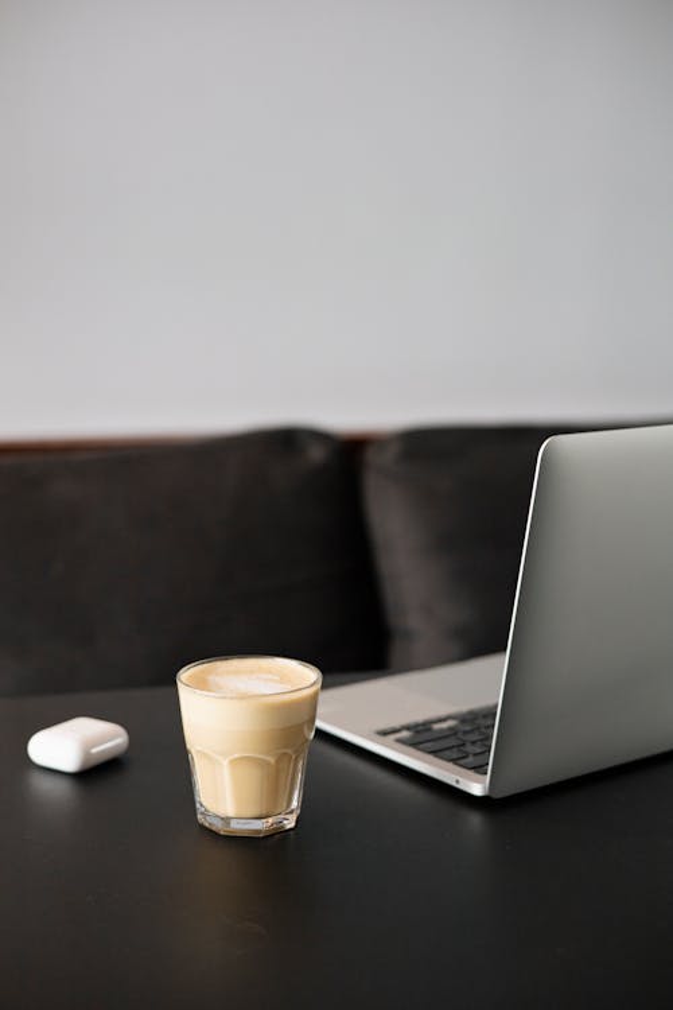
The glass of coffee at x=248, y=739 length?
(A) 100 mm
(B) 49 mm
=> (A)
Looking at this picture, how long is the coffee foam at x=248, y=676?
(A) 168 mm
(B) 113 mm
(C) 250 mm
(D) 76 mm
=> (D)
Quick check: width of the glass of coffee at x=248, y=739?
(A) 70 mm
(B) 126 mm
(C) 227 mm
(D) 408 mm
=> (A)
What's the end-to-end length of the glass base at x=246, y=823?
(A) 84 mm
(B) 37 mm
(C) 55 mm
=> (C)
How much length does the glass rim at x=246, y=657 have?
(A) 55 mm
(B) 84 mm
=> (B)
